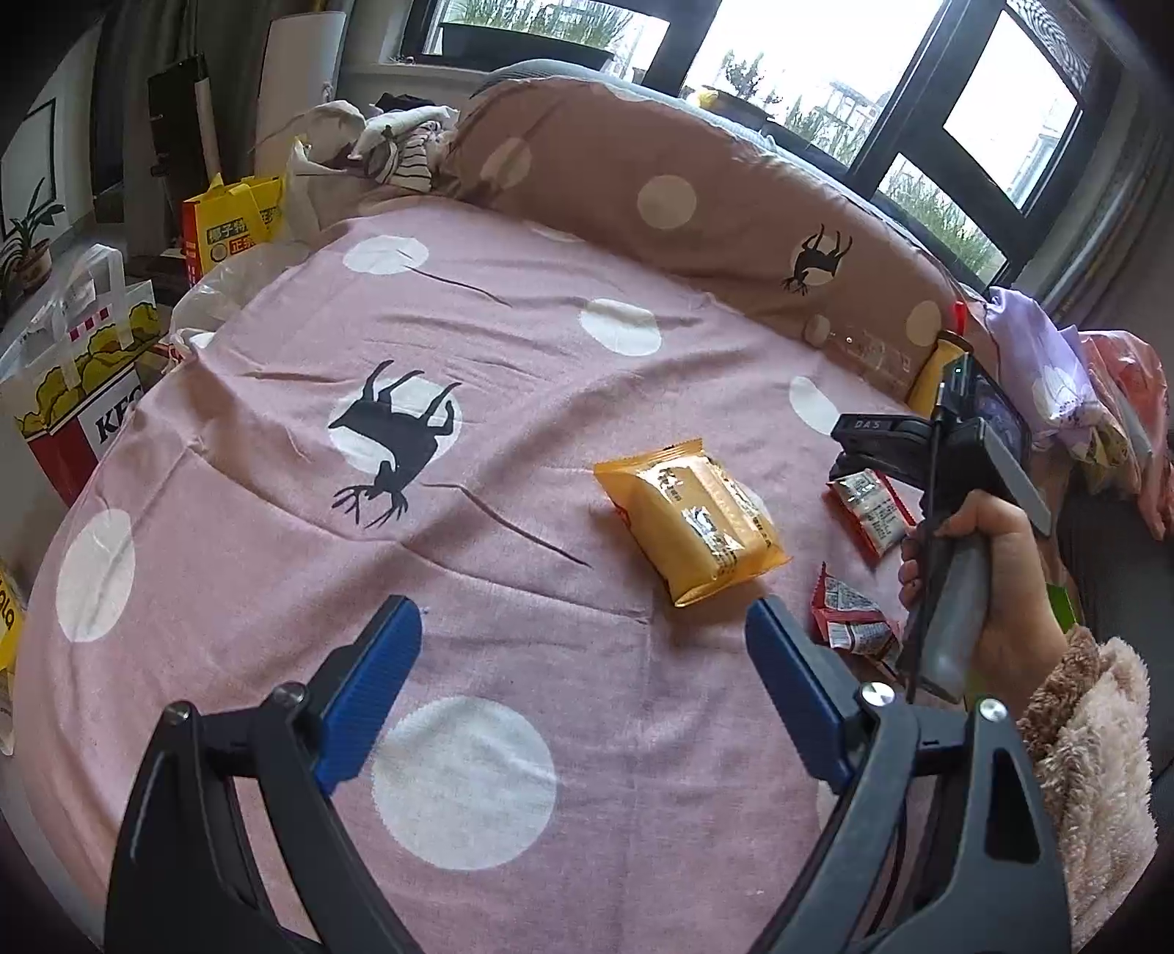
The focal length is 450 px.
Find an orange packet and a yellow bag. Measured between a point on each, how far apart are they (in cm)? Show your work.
Orange packet: at (695, 521), depth ~ 20.9 cm
Yellow bag: at (242, 220), depth ~ 44.5 cm
Gap across the image ~ 71.3 cm
Depth gap = 44.5 - 20.9 = 23.6 cm
Distance = sqrt(gap across the image**2 + depth gap**2) = sqrt(71.3**2 + 23.6**2) = 75.1 cm
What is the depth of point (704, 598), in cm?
21.7
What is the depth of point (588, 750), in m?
0.155
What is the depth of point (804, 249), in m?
0.449
